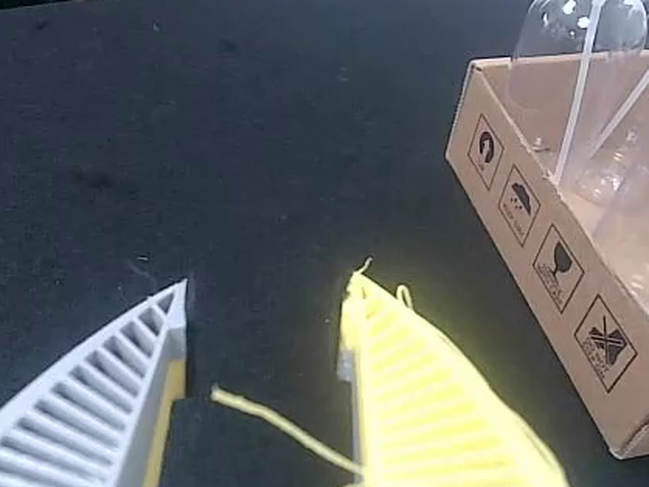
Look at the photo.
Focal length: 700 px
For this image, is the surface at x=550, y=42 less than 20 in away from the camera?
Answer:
yes
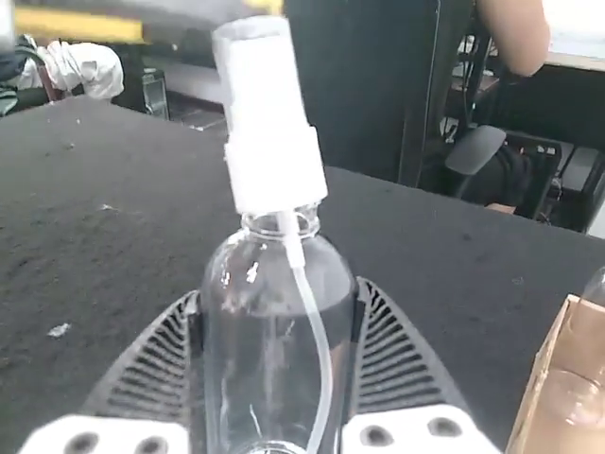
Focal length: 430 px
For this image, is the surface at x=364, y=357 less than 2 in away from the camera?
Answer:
no
